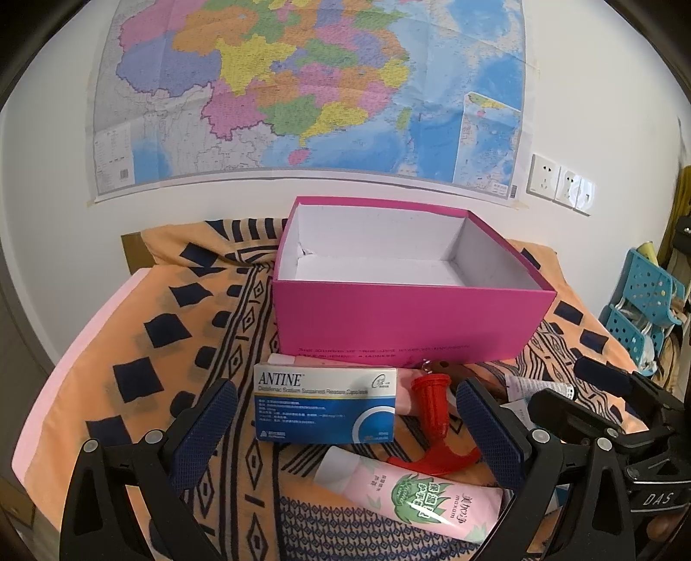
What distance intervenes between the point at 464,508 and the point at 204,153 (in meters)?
0.58

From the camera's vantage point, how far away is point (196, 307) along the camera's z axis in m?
0.32

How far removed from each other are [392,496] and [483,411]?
105mm

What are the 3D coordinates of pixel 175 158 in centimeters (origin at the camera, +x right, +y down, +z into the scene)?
(-31.4, -26.8, 36.0)

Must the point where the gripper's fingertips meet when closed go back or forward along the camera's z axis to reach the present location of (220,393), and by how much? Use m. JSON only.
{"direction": "back", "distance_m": 0.042}

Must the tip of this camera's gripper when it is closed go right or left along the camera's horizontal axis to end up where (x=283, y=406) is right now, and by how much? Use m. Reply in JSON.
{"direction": "left", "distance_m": 0.046}

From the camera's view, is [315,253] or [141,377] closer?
[141,377]

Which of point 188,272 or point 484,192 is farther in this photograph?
point 484,192

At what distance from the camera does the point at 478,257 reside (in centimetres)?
38.4

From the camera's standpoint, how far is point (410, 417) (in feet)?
0.72

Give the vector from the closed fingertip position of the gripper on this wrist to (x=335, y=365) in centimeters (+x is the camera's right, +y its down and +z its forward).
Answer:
(-1.0, 1.9, 9.5)

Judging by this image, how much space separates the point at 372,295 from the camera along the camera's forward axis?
0.668ft

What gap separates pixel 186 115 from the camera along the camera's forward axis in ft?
1.04

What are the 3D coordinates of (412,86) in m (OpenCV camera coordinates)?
(0.107, -0.356, 0.318)

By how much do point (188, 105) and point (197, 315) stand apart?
0.37 m

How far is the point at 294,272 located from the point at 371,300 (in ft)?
0.63

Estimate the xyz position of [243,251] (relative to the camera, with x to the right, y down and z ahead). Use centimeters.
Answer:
(-17.4, -8.8, 41.9)

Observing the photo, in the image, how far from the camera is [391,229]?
1.370 ft

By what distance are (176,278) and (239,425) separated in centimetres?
29.4

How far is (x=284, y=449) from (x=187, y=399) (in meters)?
0.10

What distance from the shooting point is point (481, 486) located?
0.15m

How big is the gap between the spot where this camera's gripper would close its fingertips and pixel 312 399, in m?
0.07

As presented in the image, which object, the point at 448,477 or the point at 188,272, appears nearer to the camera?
the point at 448,477

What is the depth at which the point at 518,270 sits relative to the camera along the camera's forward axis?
28.9 centimetres

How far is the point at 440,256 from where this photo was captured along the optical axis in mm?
456

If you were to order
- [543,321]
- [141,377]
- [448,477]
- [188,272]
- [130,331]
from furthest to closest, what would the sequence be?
1. [188,272]
2. [543,321]
3. [130,331]
4. [141,377]
5. [448,477]

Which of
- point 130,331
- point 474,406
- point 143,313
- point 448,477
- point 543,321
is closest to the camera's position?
point 474,406
